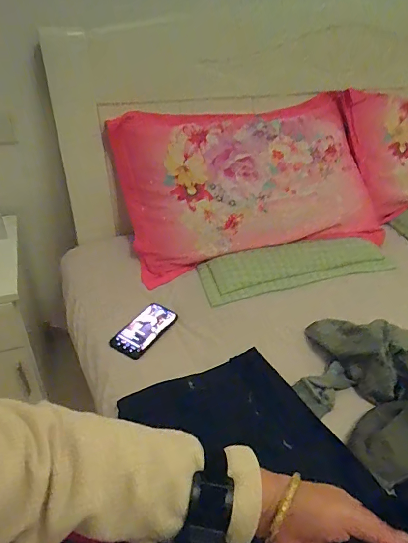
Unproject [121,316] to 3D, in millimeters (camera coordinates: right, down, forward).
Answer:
(-200, 110, 954)

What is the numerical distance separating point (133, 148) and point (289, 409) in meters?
0.665

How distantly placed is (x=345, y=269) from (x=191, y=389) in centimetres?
52.9

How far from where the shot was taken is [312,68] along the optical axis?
0.952 m

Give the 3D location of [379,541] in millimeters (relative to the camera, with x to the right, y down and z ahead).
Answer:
(138, 212, 309)

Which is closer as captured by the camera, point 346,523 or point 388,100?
point 346,523

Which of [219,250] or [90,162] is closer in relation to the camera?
[219,250]

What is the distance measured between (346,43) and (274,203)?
40.8 cm

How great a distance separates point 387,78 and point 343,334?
76.2cm

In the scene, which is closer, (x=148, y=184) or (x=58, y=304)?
(x=148, y=184)

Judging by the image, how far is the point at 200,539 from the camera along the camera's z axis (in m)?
0.319

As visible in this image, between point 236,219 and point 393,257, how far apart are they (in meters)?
0.468

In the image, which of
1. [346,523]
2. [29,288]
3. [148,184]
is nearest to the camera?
[346,523]

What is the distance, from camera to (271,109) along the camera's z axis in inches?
39.10

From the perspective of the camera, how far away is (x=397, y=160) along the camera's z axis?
1.190 metres

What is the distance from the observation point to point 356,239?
1.051 m

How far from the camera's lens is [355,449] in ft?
2.102

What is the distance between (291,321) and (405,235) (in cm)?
51.8

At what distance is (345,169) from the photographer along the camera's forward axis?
1119 mm

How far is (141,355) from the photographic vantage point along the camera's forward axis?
32.11 inches

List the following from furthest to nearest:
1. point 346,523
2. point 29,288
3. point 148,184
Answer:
point 29,288 → point 148,184 → point 346,523

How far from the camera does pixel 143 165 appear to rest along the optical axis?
3.130 ft

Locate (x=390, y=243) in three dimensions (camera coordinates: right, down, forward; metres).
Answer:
(0.535, -0.080, 1.132)
